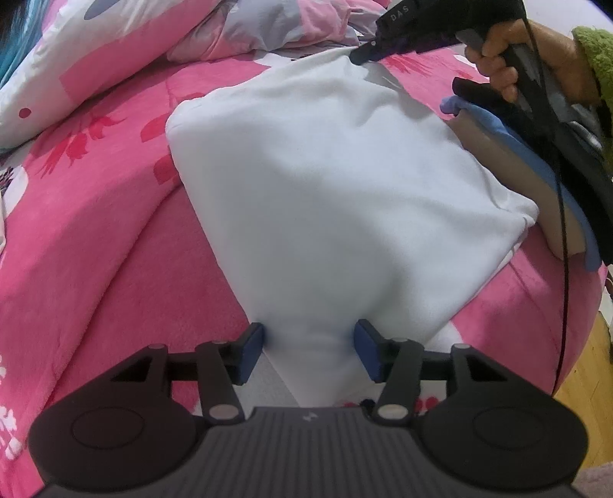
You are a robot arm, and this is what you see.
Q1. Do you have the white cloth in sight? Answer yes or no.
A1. yes

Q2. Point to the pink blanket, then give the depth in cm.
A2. <96, 238>, 19.2 cm

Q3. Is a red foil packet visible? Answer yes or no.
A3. no

